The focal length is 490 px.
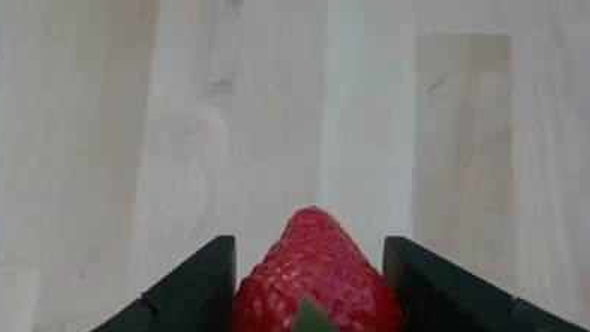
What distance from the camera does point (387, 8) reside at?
10.39 inches

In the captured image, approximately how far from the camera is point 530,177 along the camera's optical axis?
0.24m

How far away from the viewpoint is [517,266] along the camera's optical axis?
0.23m

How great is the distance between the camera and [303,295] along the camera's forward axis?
0.280ft

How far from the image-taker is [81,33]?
27.4 cm

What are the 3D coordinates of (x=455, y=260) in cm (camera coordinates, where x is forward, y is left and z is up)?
(23.3, -7.6, -4.5)

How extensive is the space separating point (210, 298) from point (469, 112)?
0.20m

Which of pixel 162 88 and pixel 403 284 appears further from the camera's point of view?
pixel 162 88

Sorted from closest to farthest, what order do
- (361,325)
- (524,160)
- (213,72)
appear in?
1. (361,325)
2. (524,160)
3. (213,72)

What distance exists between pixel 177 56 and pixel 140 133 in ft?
0.16

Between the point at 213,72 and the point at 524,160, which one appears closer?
the point at 524,160

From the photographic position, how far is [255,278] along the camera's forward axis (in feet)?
0.30

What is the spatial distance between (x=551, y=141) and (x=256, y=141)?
0.479ft

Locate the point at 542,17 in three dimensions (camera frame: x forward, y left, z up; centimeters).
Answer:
(25.6, -12.7, 7.7)

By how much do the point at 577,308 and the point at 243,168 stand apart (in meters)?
0.17

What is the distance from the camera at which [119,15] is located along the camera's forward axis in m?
0.28

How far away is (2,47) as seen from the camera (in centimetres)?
27.7
